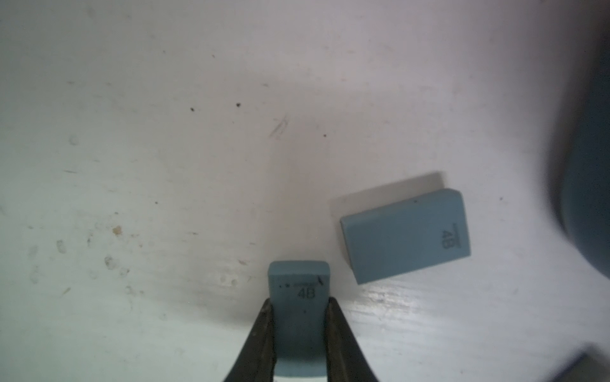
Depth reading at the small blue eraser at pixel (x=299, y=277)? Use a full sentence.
From the viewpoint of this photo, the small blue eraser at pixel (x=299, y=277) is 0.085 m away.
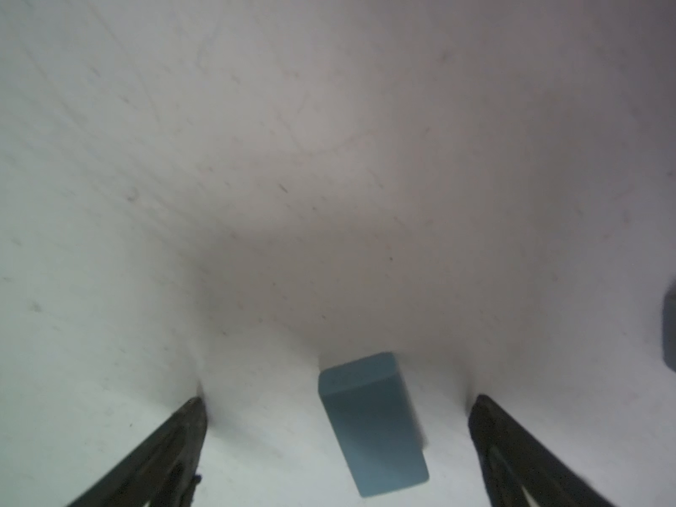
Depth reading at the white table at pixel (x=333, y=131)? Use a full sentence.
From the viewpoint of this photo, the white table at pixel (x=333, y=131) is 0.069 m away.
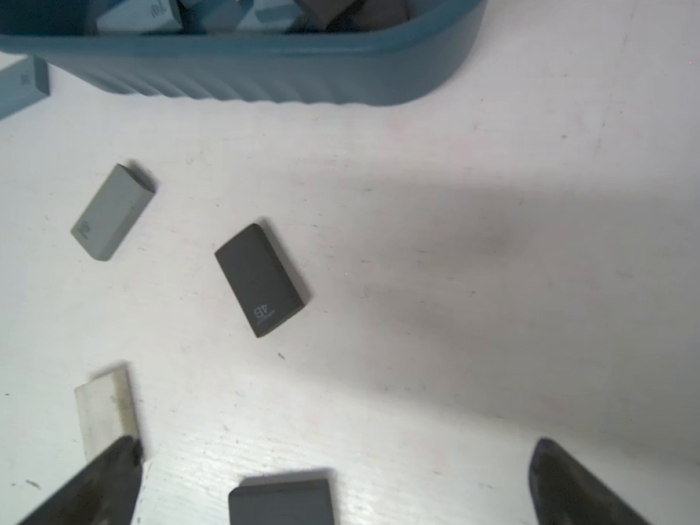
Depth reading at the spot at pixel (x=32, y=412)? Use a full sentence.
From the viewpoint of this photo, the spot at pixel (x=32, y=412) is 0.208 m away.
